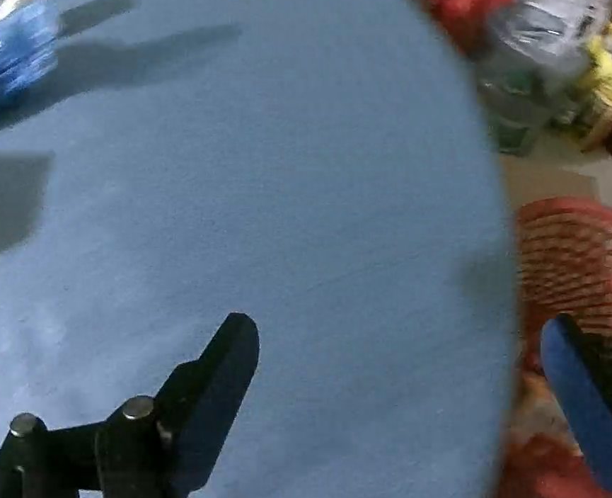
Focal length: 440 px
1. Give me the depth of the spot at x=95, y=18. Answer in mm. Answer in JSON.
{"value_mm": 288}
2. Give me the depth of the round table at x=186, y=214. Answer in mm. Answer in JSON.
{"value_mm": 211}
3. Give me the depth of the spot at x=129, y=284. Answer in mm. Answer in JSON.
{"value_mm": 191}
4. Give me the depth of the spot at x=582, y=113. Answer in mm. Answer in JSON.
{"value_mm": 1004}
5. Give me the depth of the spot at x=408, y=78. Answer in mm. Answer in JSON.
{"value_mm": 272}
